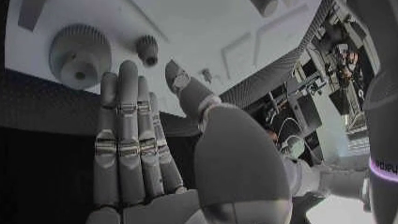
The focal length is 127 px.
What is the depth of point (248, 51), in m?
0.199
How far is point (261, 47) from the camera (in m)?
0.201
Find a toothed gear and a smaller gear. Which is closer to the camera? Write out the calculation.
Toothed gear: at (78, 60), depth ≈ 7.1 cm
Smaller gear: at (147, 47), depth ≈ 11.1 cm
Compare the depths: 7.1 < 11.1
Answer: toothed gear
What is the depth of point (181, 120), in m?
0.421
